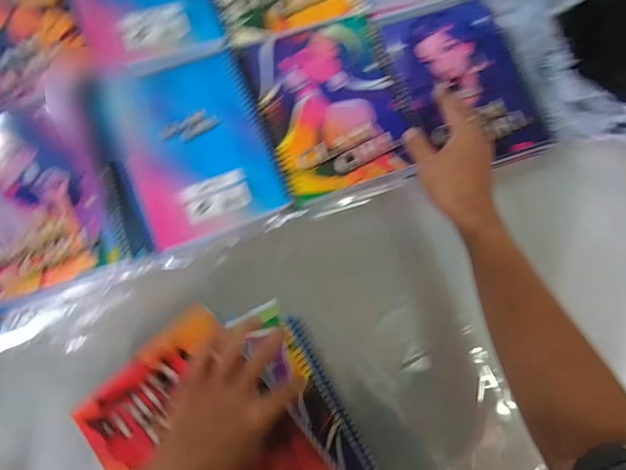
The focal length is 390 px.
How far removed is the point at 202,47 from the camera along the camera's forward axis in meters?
0.453

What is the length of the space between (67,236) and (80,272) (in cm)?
4.1

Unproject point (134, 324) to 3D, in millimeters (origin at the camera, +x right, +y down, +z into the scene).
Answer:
(-189, 95, 419)

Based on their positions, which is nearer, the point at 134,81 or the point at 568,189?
the point at 134,81

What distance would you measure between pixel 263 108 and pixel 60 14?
245 millimetres

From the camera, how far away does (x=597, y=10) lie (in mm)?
470

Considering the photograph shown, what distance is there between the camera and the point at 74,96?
42.6cm

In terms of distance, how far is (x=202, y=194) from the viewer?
43.1 centimetres

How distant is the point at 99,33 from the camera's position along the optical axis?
0.445 metres

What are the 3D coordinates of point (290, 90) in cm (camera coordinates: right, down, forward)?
(-2.5, -16.4, 45.0)

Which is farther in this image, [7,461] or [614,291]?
[614,291]

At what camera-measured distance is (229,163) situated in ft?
1.443

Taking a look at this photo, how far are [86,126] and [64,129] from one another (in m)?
0.023

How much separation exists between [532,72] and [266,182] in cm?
34.2

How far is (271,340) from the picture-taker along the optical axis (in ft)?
1.064

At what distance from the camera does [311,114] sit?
0.448 metres

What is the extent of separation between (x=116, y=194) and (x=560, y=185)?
0.516 m

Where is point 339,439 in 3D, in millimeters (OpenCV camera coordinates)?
(26, 206, 391)

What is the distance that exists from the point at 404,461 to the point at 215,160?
1.363ft

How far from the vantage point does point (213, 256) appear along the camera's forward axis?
432 mm
